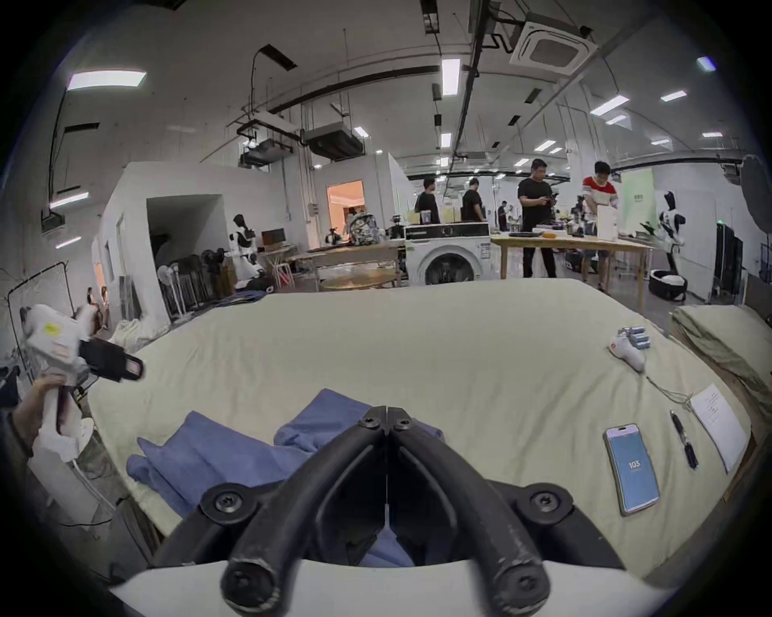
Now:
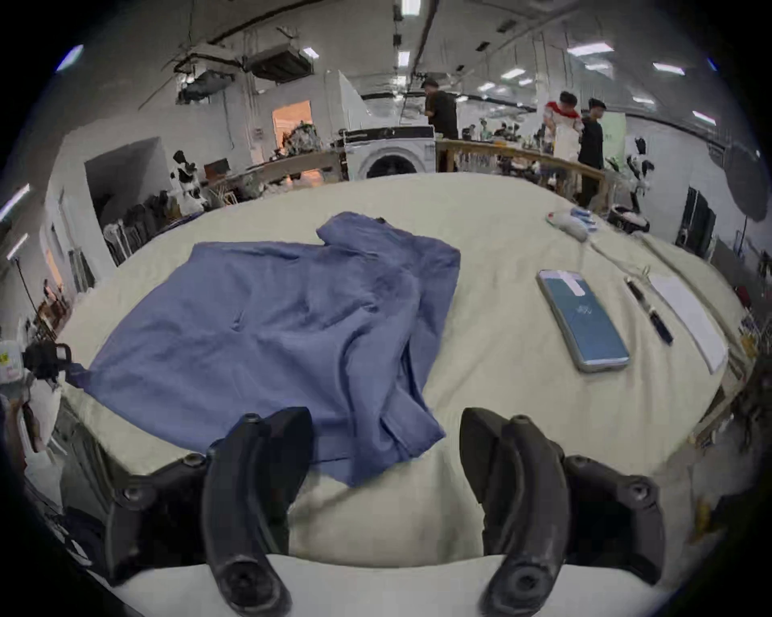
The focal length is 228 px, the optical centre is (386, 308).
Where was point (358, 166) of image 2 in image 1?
[417, 263]
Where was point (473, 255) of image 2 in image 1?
[555, 420]
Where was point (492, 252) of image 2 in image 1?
[570, 412]
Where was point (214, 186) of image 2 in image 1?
[270, 255]
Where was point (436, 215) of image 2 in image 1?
[517, 359]
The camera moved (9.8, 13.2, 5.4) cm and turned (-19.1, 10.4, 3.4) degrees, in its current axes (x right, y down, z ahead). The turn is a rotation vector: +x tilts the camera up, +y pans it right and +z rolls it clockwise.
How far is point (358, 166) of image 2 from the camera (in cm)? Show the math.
In image 1: (417, 263)
Lens distortion: too large to triangulate
Depth: about 132.8 cm
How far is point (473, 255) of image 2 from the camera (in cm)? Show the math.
In image 1: (555, 420)
Lens distortion: too large to triangulate
Depth: about 30.4 cm
